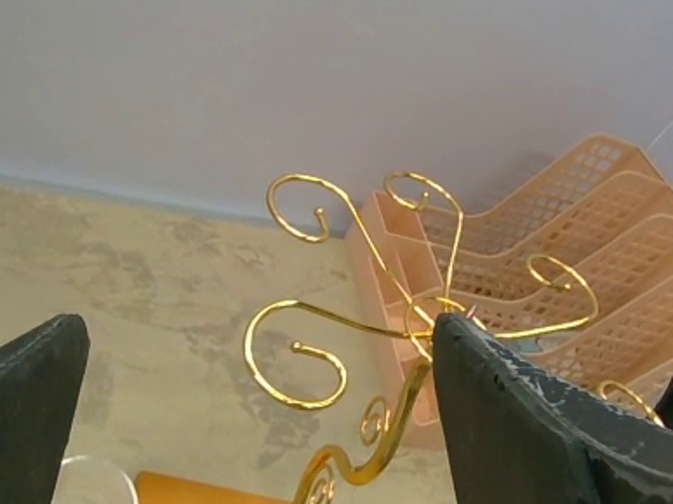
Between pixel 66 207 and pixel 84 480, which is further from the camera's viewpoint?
pixel 66 207

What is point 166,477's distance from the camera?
0.569 m

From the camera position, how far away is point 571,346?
811mm

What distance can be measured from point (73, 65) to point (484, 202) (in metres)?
0.620

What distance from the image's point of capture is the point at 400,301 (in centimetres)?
83.6

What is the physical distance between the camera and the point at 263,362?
28.91 inches

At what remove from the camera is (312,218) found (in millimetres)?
951

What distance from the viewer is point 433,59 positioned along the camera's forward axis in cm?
82.0

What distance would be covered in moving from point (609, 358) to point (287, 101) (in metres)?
0.498

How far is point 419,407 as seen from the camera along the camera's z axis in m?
0.786

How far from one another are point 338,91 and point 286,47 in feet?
0.304

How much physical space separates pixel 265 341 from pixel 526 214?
1.439ft

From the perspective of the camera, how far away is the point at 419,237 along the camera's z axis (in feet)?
2.933

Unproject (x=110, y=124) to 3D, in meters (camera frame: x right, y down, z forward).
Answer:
(-0.261, -0.147, 0.759)

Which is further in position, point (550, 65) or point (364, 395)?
point (550, 65)

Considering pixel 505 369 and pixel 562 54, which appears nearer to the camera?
pixel 505 369

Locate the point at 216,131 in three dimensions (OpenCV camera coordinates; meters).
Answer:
(-0.146, -0.147, 0.808)

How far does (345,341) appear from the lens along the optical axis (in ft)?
2.670

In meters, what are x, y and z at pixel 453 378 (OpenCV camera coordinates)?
(0.022, 0.024, 0.132)

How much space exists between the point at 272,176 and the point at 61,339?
767 mm

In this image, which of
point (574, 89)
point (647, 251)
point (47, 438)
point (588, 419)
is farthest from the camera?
point (574, 89)

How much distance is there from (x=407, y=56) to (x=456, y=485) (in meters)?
0.733

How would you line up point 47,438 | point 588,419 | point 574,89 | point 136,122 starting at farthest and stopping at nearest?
point 574,89, point 136,122, point 47,438, point 588,419
